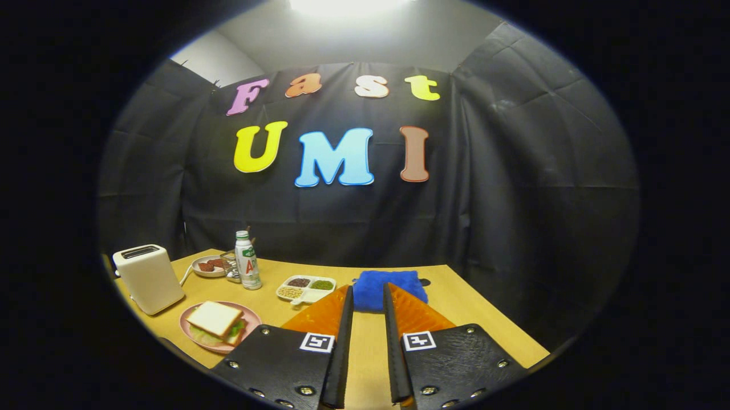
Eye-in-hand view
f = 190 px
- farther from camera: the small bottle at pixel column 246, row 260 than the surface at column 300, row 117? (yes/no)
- no
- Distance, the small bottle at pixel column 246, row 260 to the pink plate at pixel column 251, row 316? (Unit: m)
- 0.204 meters
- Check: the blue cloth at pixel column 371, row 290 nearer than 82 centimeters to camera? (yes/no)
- yes
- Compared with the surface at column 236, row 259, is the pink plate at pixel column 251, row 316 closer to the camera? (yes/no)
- yes
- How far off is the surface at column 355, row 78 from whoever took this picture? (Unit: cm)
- 81.9 centimeters
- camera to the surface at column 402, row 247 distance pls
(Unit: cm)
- 83.0 centimeters
